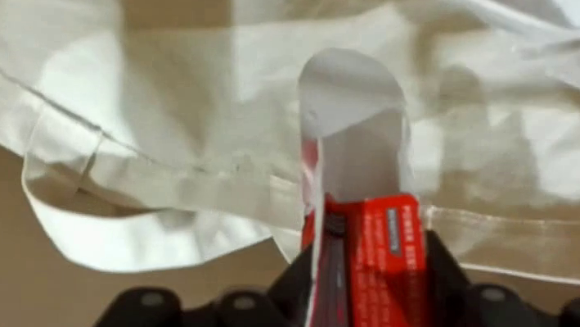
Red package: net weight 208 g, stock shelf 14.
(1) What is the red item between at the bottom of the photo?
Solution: The black gripper fingers
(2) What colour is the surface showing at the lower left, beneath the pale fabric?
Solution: Brown
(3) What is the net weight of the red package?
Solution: The red package has a net weight of 208 g.
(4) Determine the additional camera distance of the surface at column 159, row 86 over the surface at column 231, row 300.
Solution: 200 mm.
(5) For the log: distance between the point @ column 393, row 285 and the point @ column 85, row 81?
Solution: 209 mm.
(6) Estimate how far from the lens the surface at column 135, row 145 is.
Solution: 310 mm.
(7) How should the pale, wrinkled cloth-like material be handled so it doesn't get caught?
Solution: Keep its loose edge clear of the gripper fingers while moving the held item.
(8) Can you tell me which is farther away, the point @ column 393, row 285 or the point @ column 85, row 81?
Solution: The point @ column 85, row 81.
